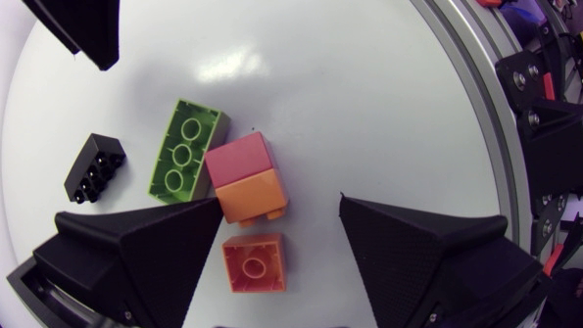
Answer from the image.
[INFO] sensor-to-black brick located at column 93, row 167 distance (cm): 11.5
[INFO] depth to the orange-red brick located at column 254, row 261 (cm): 11.7
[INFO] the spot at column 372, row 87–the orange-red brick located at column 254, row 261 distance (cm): 13.1
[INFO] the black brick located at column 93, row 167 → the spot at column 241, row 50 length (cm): 14.2
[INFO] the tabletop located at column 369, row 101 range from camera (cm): 13.4
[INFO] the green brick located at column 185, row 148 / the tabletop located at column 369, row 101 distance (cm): 11.9
